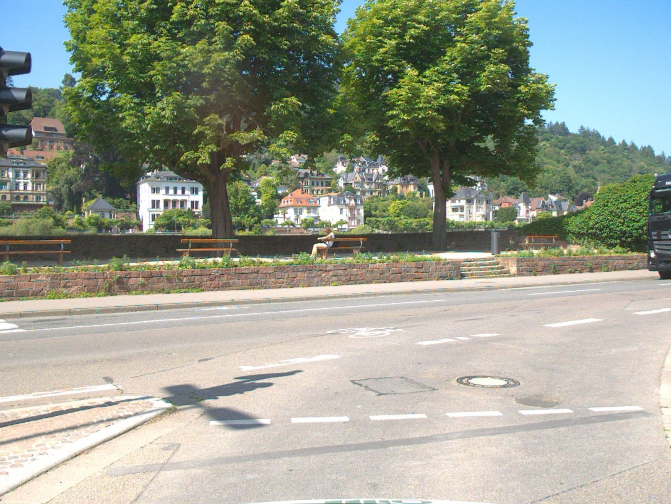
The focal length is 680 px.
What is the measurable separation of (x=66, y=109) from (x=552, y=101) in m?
23.0

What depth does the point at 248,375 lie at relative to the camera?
25.9ft

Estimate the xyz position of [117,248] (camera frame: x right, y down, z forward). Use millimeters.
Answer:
(-9162, -161, 28492)

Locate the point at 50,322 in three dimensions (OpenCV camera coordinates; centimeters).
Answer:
(-584, 138, 1396)

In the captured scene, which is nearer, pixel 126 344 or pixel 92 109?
pixel 126 344

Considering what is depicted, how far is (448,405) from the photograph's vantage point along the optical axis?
6.43 m

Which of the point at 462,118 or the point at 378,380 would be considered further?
the point at 462,118

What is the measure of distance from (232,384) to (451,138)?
84.6 feet

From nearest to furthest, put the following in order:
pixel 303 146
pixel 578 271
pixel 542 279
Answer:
1. pixel 542 279
2. pixel 303 146
3. pixel 578 271

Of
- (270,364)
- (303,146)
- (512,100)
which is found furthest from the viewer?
(512,100)

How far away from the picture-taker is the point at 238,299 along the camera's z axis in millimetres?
17786

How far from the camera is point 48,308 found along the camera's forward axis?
15.7 metres

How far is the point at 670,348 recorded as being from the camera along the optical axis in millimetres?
9422

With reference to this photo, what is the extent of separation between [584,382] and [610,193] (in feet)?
90.4

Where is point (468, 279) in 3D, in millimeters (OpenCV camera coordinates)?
(5049, 971, 25655)

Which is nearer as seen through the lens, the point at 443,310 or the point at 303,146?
the point at 443,310

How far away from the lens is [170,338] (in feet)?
34.9

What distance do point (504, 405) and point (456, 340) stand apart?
387 centimetres

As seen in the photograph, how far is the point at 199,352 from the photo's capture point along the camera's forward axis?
31.1ft

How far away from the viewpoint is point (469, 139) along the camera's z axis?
37372 mm

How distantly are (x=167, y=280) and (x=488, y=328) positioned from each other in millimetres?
10963

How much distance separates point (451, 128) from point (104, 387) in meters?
30.7

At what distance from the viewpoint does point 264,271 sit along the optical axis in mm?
21238
